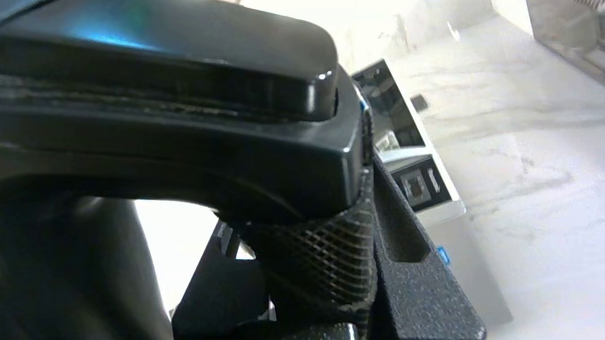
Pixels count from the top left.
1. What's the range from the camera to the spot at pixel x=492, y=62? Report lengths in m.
1.188
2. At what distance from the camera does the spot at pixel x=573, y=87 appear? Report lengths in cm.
96.2
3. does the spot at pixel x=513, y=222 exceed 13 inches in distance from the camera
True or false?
true
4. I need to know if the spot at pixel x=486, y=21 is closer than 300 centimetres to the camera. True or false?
true
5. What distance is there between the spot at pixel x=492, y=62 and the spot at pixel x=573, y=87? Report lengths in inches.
10.9
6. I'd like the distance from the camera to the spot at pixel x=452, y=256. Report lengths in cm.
56.4
